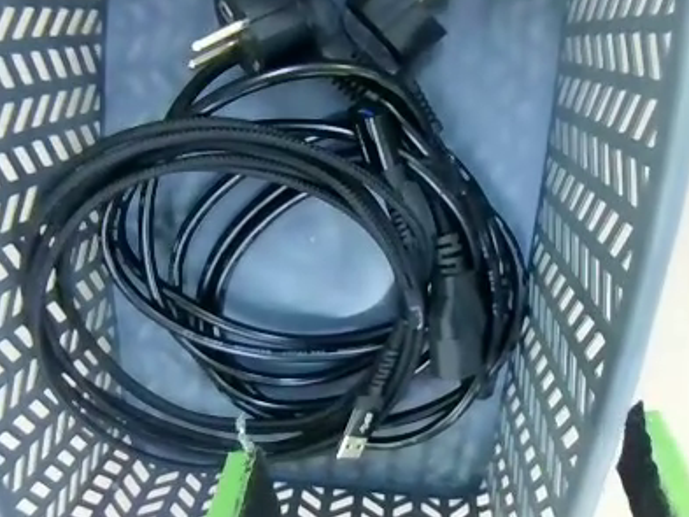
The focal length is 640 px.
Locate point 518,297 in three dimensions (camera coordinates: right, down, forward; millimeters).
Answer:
(75, 16, 269)

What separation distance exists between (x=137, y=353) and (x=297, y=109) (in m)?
0.154

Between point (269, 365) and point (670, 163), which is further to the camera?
point (269, 365)

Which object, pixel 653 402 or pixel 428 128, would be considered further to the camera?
pixel 653 402

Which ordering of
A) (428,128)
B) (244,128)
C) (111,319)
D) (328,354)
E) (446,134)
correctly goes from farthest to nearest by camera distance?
(111,319)
(328,354)
(446,134)
(428,128)
(244,128)

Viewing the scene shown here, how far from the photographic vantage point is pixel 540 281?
26.0cm

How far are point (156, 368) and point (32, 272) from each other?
111 mm

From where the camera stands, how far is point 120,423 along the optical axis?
0.931 ft

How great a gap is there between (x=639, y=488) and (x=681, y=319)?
0.201 m

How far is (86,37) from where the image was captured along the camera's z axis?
0.827ft

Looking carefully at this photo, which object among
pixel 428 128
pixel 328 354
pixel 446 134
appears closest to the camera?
pixel 428 128

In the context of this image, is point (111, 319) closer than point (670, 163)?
No

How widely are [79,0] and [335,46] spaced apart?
116mm

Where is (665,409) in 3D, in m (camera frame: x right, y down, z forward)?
(0.173, 0.079, 0.306)

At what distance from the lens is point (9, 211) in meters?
0.219

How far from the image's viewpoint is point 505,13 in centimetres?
24.8

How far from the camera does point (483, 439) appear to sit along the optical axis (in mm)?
317

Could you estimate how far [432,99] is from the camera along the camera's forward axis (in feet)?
0.868

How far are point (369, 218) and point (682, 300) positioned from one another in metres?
0.172

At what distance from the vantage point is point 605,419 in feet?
0.564

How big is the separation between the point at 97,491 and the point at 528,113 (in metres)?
0.282

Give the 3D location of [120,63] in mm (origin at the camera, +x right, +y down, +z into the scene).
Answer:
(-103, -90, 272)

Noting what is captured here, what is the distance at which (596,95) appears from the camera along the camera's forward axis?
201 millimetres
